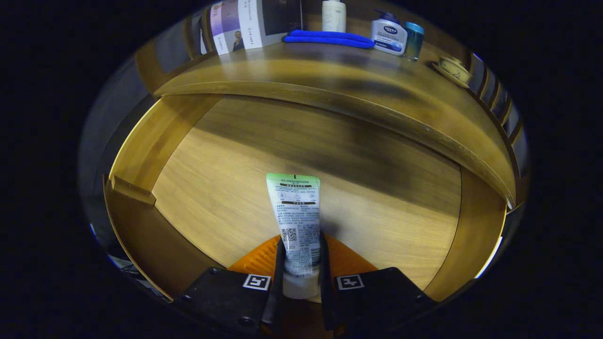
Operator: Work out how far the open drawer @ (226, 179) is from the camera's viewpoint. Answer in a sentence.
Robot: The open drawer @ (226, 179) sits 16.9 centimeters from the camera.
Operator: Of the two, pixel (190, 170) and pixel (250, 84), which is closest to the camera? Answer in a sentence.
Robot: For pixel (190, 170) versus pixel (250, 84), closer to the camera is pixel (250, 84).
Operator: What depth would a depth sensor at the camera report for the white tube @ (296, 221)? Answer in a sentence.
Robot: Seen from the camera, the white tube @ (296, 221) lies at a depth of 10.5 centimeters.
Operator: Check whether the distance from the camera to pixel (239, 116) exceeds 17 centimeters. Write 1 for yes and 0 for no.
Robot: 1
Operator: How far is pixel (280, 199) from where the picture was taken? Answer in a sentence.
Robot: In this image, the depth of pixel (280, 199) is roughly 10.5 centimeters.
